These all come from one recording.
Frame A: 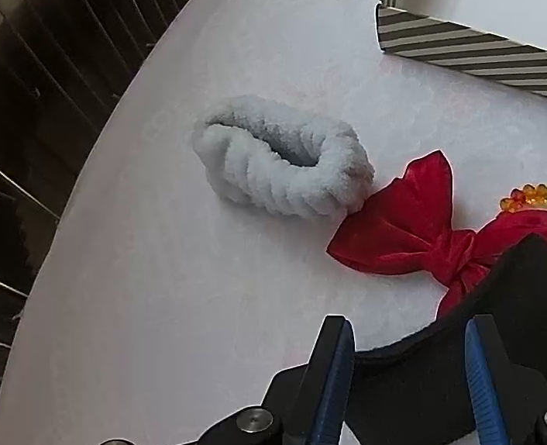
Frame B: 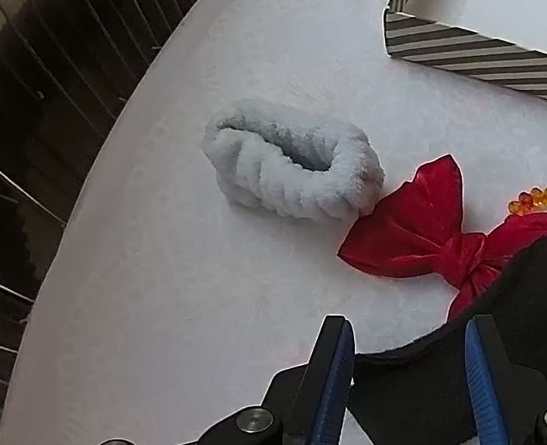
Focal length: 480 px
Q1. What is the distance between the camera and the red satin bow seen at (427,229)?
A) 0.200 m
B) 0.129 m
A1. A

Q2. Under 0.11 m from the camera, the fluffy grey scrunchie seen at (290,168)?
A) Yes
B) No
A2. B

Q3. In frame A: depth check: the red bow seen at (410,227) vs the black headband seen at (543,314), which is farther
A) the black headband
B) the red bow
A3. B

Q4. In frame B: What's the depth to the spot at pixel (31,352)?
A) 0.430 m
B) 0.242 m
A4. B

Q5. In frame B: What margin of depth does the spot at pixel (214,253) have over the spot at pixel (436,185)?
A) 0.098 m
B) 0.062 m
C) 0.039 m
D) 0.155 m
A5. C

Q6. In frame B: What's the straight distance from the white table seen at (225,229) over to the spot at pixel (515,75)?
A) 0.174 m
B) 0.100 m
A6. A

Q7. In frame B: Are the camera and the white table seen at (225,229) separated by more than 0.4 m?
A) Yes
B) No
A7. B

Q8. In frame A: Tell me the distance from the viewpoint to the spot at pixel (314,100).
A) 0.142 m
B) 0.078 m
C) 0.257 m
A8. C

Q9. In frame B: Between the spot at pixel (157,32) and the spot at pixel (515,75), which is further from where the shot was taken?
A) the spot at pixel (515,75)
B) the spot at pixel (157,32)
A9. B

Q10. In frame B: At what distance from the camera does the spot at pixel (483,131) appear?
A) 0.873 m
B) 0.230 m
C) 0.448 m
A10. B

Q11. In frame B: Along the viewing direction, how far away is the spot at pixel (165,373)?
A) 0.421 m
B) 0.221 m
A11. B

